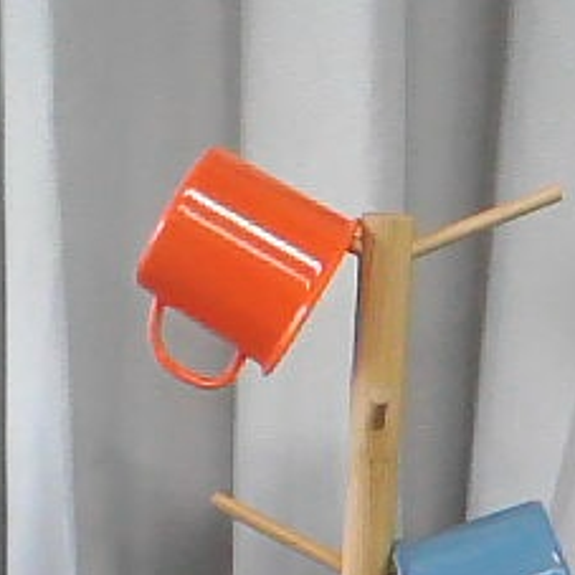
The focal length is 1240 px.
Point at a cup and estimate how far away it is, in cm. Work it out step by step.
Position in the image: (241, 254)
Edge pixels: (155, 231), (303, 320)
Apparent size = sqrt((303 - 155)**2 + (320 - 231)**2) = 173 px
Physical size ~ 6.8 cm
Distance from the camera = focal length * physical size / apparent size = 1240 * 6.8 / 173 = 48.7 cm
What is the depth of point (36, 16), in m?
0.639
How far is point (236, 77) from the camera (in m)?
0.663
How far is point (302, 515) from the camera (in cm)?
69.5
